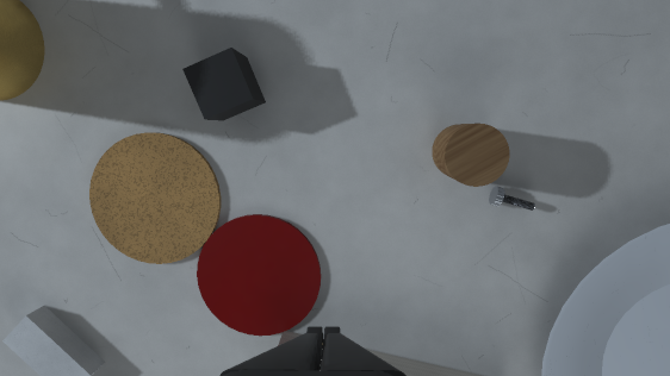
aligned with the coaster at column 259, row 275 within 1.9 in?
No
how far do the fingers have to go forward to get to the coaster at column 155, row 198
Looks like 5.9 in.
To get my fingers lined up with the cube at column 224, row 85, which way and how far do I move sideways?
From here, 2.8 in to the left.
Does the TCP fall short of the cylinder after 2.8 in along its heading?
Yes
